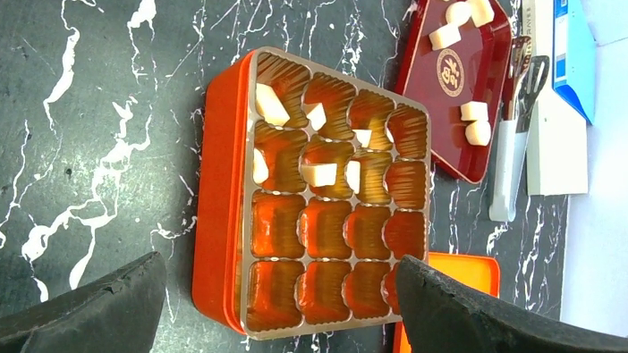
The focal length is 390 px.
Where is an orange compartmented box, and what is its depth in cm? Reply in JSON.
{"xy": [275, 291], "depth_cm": 27.5}
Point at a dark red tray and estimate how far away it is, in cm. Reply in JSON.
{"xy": [480, 50], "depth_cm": 49.1}
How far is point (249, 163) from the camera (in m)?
0.23
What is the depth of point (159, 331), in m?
0.26
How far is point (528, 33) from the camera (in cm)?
55.9
